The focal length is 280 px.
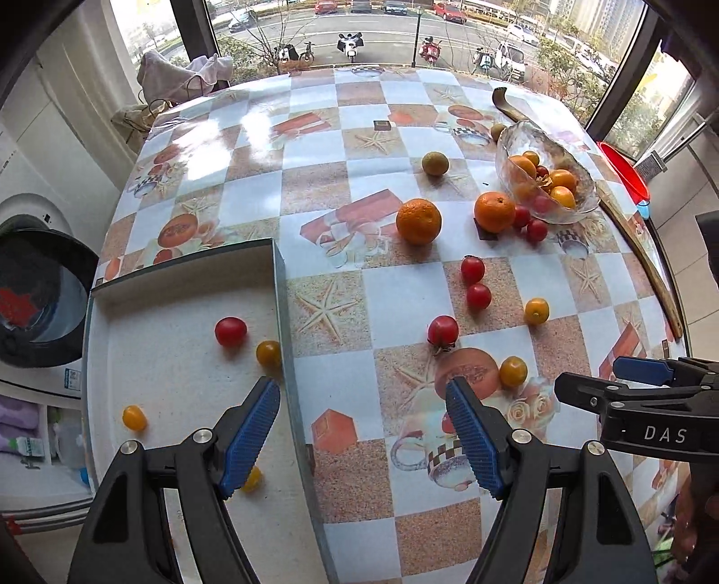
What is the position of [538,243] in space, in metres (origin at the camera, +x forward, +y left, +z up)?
(0.233, -0.177, 0.064)

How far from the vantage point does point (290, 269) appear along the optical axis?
0.222m

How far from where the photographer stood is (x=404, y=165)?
0.261 meters

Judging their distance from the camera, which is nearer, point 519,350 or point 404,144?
point 519,350

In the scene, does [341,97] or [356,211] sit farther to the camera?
[341,97]

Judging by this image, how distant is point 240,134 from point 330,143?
0.432 ft

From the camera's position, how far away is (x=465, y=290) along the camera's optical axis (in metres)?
0.216

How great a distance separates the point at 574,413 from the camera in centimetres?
17.8

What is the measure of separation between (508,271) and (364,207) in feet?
0.468

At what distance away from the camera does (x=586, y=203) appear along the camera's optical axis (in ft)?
0.711

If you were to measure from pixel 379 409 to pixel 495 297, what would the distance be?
13.1cm

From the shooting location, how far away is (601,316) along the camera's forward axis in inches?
8.19

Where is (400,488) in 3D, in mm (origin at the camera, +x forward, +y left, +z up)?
(167, -27, -130)

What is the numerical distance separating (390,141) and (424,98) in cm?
13.6

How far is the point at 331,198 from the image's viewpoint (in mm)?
245

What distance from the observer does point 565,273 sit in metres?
0.223

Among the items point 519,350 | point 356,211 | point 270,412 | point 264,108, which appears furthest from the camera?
point 264,108

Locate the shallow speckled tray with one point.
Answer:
(180, 382)
